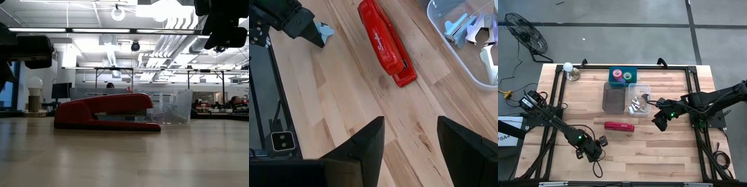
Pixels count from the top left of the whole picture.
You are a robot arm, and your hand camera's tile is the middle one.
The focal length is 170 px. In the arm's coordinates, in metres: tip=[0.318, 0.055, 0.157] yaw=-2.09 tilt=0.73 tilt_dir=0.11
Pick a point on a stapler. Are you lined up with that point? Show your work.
Stapler: at (385, 42)
Going straight down, the gripper lands at: (455, 126)
Error right in the picture ≈ -0.085 m
Error up in the picture ≈ 0.127 m
Picture right, in the arm's axes = (cos(yaw), sin(yaw)) = (cos(-2.09), sin(-2.09)) = (-0.496, -0.868)
Picture up, in the arm's axes = (-sin(yaw), cos(yaw)) = (0.868, -0.496)
Move = error right × picture right + error up × picture up = -0.085 × (-0.496, -0.868) + 0.127 × (0.868, -0.496) = (0.152, 0.011) m
New position = tip + move = (0.318, 0.055) + (0.152, 0.011) = (0.470, 0.066) m
Distance to move = √(0.152² + 0.011²) = 0.152 m
Lined up (within 0.02 m)? 0.152 ≥ 0.02, so no
